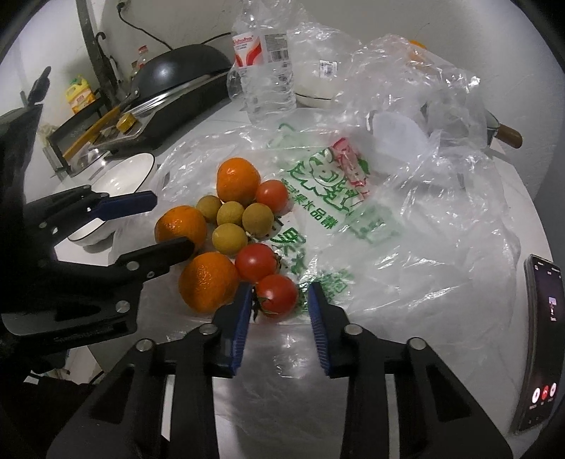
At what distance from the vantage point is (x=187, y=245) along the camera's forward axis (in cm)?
13.4

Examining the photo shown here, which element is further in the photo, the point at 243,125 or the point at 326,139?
the point at 243,125

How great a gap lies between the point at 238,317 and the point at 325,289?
0.070 metres

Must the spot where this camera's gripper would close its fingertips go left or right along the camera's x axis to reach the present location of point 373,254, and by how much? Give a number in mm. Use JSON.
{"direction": "right", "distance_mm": 66}

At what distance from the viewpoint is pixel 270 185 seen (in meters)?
0.178

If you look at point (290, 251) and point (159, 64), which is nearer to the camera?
point (290, 251)

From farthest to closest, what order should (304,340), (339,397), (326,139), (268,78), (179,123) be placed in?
(179,123), (268,78), (326,139), (304,340), (339,397)

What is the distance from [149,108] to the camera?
0.328m

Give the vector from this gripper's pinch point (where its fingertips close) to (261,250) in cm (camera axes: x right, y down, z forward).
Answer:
(-1.3, -2.4, 1.0)

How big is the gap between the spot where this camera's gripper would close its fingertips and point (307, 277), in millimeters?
25

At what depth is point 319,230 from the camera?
17.1 centimetres

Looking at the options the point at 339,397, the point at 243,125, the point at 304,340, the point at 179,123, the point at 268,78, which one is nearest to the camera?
the point at 339,397

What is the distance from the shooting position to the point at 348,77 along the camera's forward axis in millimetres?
167

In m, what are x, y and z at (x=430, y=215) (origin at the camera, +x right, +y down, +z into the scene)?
(0.123, -0.012, 0.147)

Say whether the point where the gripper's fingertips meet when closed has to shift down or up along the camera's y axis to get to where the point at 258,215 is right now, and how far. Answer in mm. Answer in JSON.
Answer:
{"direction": "up", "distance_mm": 48}

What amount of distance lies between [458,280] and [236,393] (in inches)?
6.33

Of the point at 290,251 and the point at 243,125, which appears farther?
the point at 243,125

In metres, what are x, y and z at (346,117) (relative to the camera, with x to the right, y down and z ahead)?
(0.054, -0.092, 0.154)

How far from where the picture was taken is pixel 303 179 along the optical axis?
0.215 m

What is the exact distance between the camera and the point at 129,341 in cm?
12.6

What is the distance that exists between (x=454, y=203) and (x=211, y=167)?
0.773ft

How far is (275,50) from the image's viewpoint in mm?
191

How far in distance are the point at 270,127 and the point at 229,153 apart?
2.06 inches

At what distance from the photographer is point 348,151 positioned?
0.575 ft

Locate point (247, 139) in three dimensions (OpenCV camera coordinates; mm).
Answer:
(-35, -98, 217)

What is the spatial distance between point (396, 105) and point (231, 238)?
0.176 meters

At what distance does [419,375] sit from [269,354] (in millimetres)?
90
